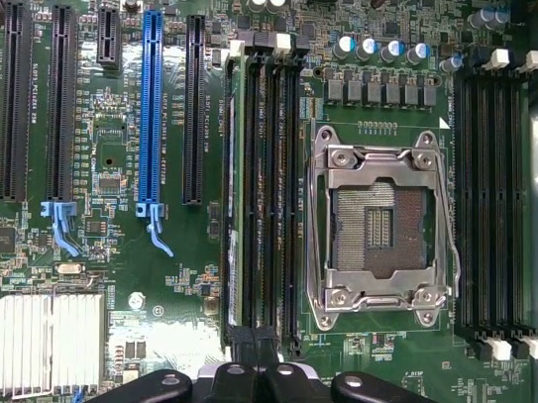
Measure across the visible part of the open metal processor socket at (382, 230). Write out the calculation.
Physical span: about 8.3 cm
Opposite edges: (382, 147), (382, 310)
Apparent span = 310 - 147 = 163 px
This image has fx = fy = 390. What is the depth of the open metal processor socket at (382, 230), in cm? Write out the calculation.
Depth = focal length * physical span / apparent span = 390 * 8.3 / 163 = 19.9 cm
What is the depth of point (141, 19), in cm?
19.0
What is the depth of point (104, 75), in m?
0.187
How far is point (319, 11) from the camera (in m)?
0.202
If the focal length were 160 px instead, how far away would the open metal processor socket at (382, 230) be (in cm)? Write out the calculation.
Depth = focal length * physical span / apparent span = 160 * 8.3 / 163 = 8.1 cm
